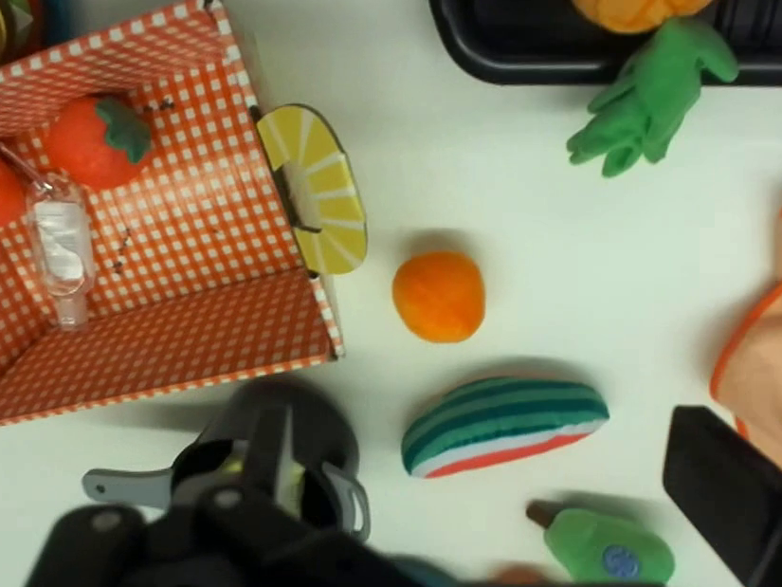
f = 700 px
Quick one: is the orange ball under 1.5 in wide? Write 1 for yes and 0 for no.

0

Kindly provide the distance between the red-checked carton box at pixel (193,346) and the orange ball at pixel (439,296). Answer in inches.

5.6 in.

